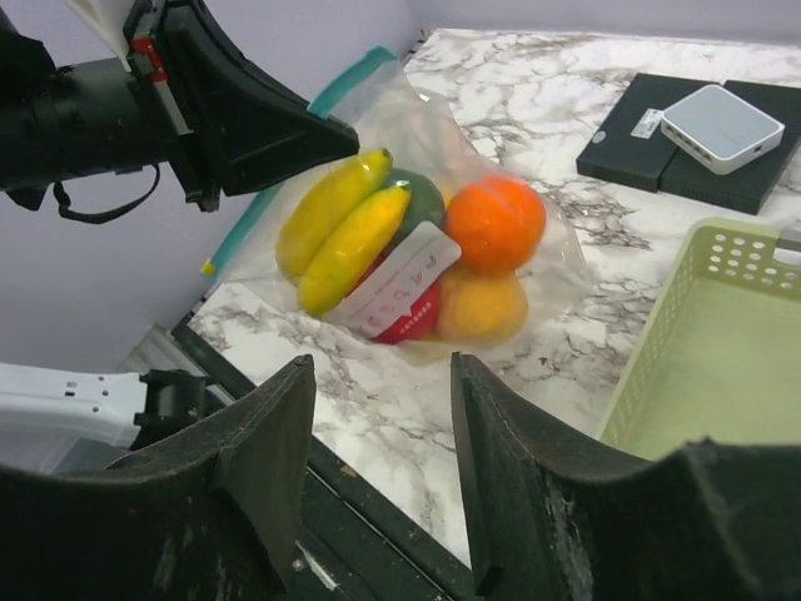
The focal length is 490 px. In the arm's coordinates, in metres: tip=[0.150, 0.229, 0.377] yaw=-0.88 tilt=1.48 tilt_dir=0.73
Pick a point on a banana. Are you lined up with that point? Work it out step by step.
Banana: pixel (359, 175)
Where the gripper would land, going straight down: (559, 542)
Error right in the picture ≈ -0.051 m
Error up in the picture ≈ 0.178 m
Picture right, in the arm's axes = (cos(yaw), sin(yaw)) = (cos(-0.88), sin(-0.88)) = (0.637, -0.771)
Picture up, in the arm's axes = (-sin(yaw), cos(yaw)) = (0.771, 0.637)
Move = error right · picture right + error up · picture up = -0.051 · (0.637, -0.771) + 0.178 · (0.771, 0.637) = (0.105, 0.153) m
Target = tip + move = (0.150, 0.229) + (0.105, 0.153) = (0.255, 0.382) m
Distance to move = √(0.105² + 0.153²) = 0.186 m
Lined up (within 0.02 m)? 0.186 ≥ 0.02, so no
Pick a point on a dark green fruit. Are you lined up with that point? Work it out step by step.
Dark green fruit: pixel (427, 205)
Where the gripper would land, going straight down: (559, 542)
Error right in the picture ≈ -0.018 m
Error up in the picture ≈ 0.172 m
Picture right, in the arm's axes = (cos(yaw), sin(yaw)) = (cos(-0.88), sin(-0.88)) = (0.637, -0.771)
Picture up, in the arm's axes = (-sin(yaw), cos(yaw)) = (0.771, 0.637)
Move = error right · picture right + error up · picture up = -0.018 · (0.637, -0.771) + 0.172 · (0.771, 0.637) = (0.121, 0.123) m
Target = tip + move = (0.150, 0.229) + (0.121, 0.123) = (0.271, 0.352) m
Distance to move = √(0.121² + 0.123²) = 0.173 m
Lined up (within 0.02 m)? 0.173 ≥ 0.02, so no
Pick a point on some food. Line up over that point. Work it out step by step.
Food: pixel (496, 218)
Where the gripper would land, going straight down: (559, 542)
Error right in the picture ≈ 0.023 m (measured parallel to the ground, though from here the point appears left of the landing spot)
Error up in the picture ≈ 0.163 m
Picture right, in the arm's axes = (cos(yaw), sin(yaw)) = (cos(-0.88), sin(-0.88)) = (0.637, -0.771)
Picture up, in the arm's axes = (-sin(yaw), cos(yaw)) = (0.771, 0.637)
Move = error right · picture right + error up · picture up = 0.023 · (0.637, -0.771) + 0.163 · (0.771, 0.637) = (0.140, 0.086) m
Target = tip + move = (0.150, 0.229) + (0.140, 0.086) = (0.290, 0.315) m
Distance to move = √(0.140² + 0.086²) = 0.164 m
Lined up before the move (within 0.02 m)? 0.164 ≥ 0.02, so no
